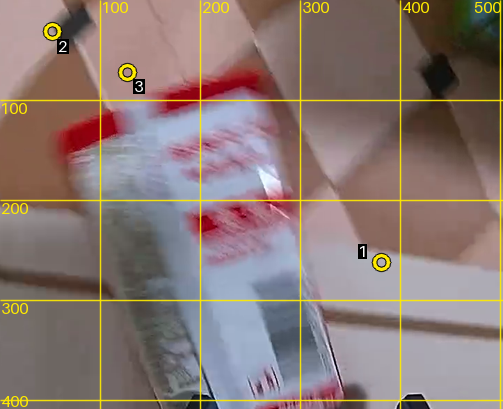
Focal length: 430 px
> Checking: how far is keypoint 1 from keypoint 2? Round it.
11cm
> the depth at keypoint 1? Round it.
11cm
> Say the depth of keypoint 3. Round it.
10cm
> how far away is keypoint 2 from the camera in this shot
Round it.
10cm
